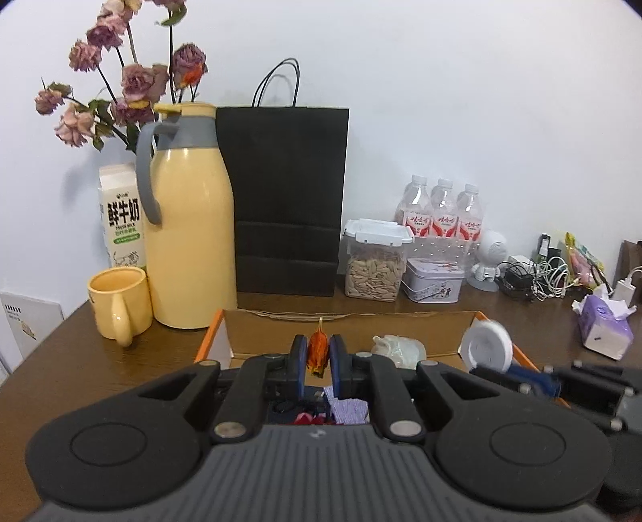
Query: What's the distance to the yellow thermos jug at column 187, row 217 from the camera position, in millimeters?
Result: 347
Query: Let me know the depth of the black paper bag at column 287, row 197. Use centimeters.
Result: 48.2
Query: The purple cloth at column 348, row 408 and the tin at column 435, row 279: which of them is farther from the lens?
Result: tin
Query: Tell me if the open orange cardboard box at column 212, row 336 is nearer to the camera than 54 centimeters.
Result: yes
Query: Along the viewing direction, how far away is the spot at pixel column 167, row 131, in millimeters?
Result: 307
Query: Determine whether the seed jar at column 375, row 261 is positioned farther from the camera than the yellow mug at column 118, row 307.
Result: yes
